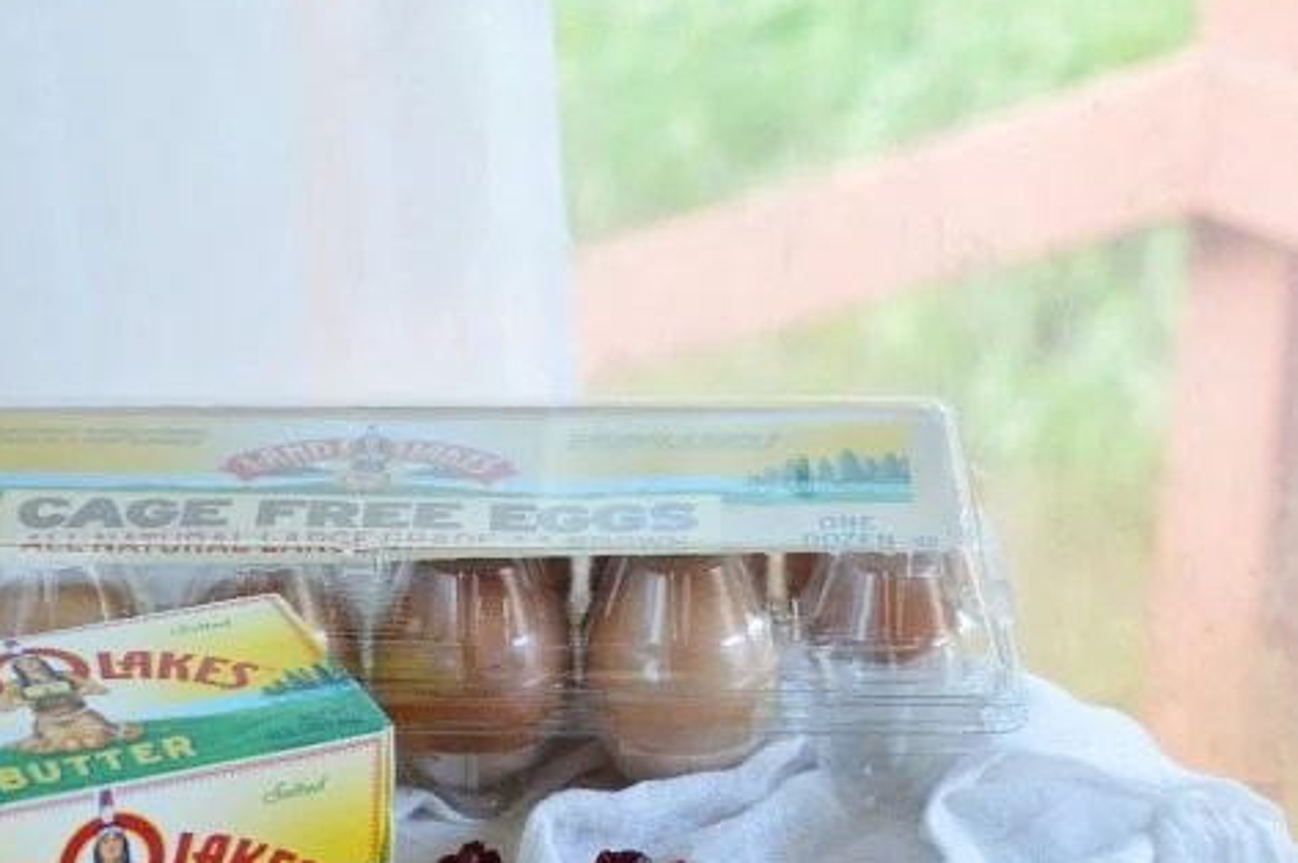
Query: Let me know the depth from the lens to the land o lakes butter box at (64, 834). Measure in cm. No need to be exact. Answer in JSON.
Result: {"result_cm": 85}
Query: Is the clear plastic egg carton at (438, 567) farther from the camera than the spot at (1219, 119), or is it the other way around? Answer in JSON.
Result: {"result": "spot at (1219, 119)"}
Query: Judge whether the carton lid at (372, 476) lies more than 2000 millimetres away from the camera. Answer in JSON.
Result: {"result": false}
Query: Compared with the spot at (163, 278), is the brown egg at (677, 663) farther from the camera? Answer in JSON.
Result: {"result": false}
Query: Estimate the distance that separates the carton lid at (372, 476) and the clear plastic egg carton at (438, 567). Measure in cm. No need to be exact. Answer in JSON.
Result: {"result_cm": 4}
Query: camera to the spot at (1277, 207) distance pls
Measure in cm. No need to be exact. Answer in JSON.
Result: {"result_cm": 130}
